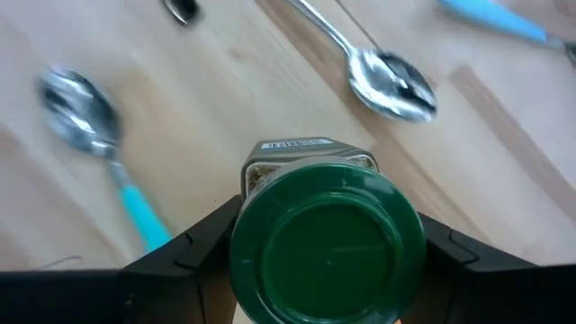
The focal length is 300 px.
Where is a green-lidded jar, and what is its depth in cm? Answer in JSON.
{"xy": [328, 246], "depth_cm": 6.9}
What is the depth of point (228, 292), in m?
0.08
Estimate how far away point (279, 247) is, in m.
0.07
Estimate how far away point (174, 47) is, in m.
0.20
